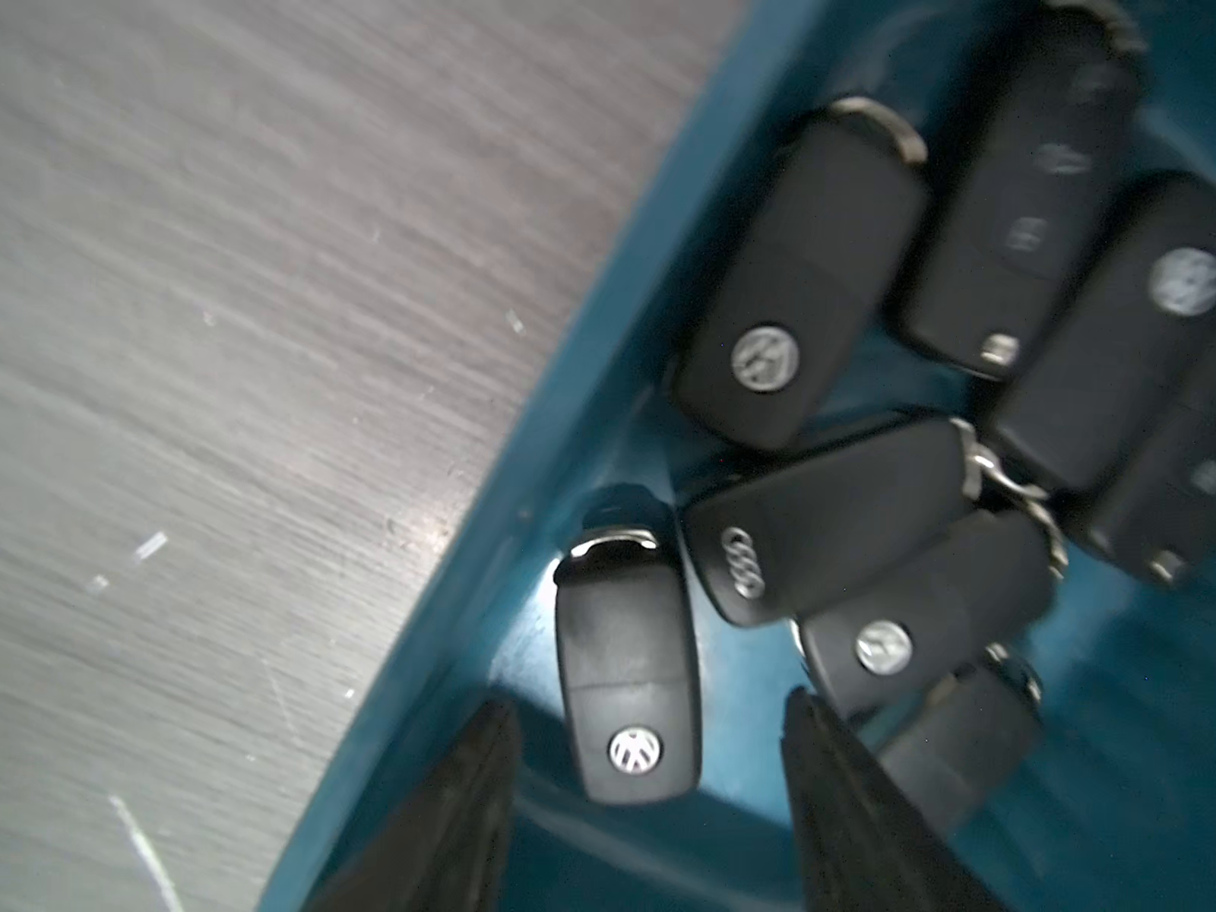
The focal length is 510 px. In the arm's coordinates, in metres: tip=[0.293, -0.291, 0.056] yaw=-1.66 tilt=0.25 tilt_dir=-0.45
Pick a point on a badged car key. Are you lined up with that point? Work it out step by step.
Badged car key: pixel (628, 672)
Going straight down, the gripper lands at: (632, 660)
Gap right in the image ≈ -0.001 m
Gap up in the image ≈ -0.003 m
Image right, in the arm's axes = (cos(yaw), sin(yaw)) = (cos(-1.66), sin(-1.66)) = (-0.089, -0.996)
Image up, in the arm's axes = (-sin(yaw), cos(yaw)) = (0.996, -0.089)
Move = gap right × image right + gap up × image up = -0.001 × (-0.089, -0.996) + (-0.003) × (0.996, -0.089) = (-0.003, 0.001) m
Goal = tip + move = (0.293, -0.291) + (-0.003, 0.001) = (0.290, -0.290) m
Length of the move = √((-0.003)² + 0.001²) = 0.003 m
Lined up (within 0.02 m)? 0.003 < 0.02, so yes
